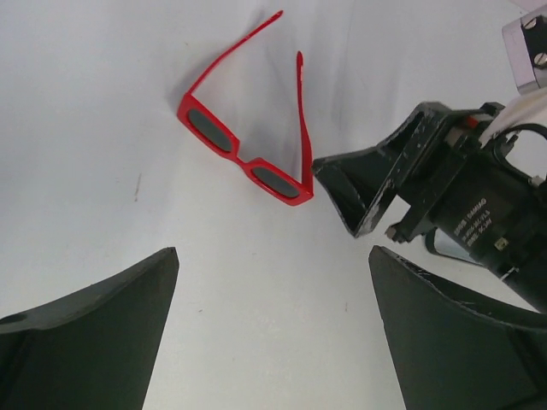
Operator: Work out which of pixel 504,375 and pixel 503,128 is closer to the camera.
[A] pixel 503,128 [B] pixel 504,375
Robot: B
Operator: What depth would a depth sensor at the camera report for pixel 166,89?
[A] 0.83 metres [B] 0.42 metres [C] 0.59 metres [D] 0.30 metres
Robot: D
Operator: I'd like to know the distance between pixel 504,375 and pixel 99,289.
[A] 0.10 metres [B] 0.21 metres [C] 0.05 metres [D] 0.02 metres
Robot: A
